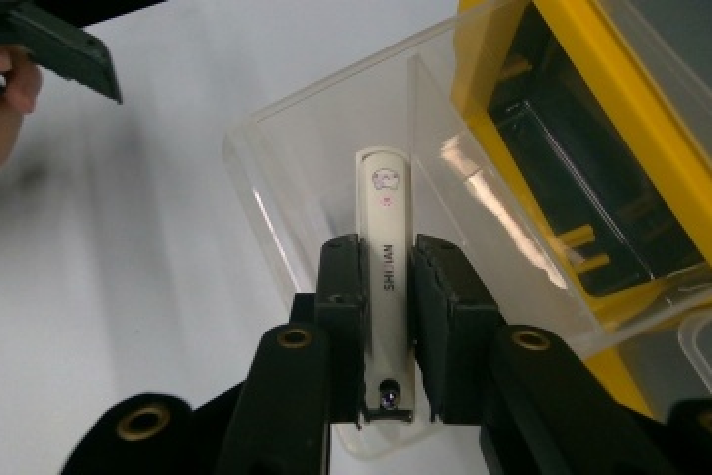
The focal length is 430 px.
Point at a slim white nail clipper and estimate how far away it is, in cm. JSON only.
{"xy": [382, 165], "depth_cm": 9.3}
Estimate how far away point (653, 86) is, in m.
0.12
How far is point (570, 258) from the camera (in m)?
0.21
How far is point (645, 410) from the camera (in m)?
0.18
